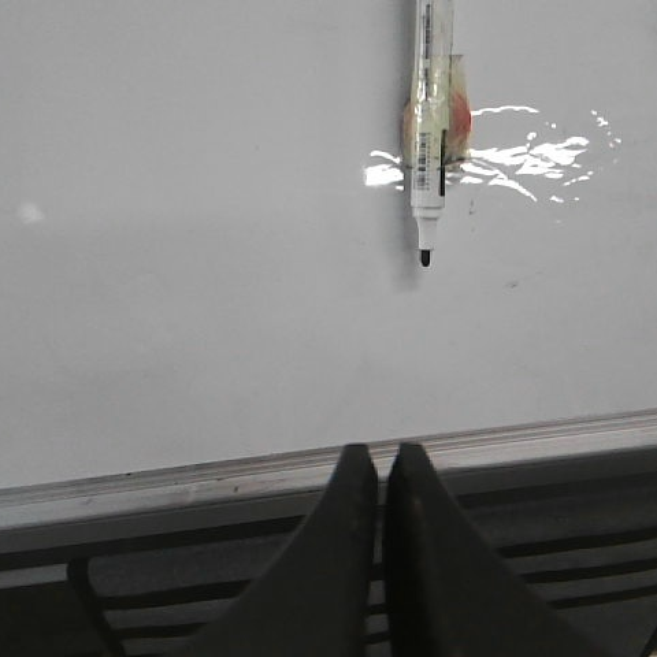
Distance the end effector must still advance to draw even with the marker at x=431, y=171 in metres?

0.184

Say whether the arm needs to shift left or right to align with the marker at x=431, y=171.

right

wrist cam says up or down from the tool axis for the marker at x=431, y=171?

up

